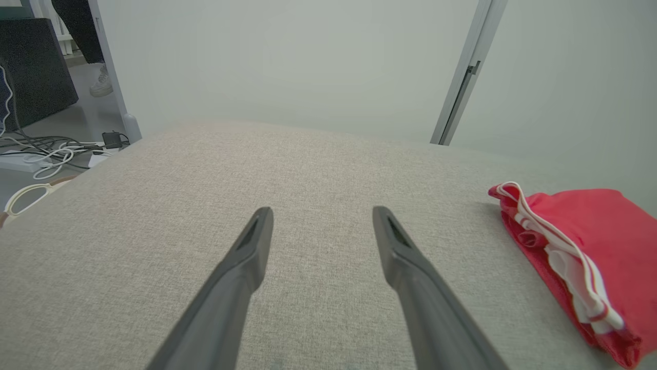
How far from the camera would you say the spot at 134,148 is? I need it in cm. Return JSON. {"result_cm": 37.8}
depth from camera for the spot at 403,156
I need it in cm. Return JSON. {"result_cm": 40.9}
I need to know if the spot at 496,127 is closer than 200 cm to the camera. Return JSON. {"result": true}
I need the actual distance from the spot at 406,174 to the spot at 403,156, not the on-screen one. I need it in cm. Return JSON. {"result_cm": 7.1}
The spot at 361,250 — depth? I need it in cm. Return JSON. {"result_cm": 23.1}
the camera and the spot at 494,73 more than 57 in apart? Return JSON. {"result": false}
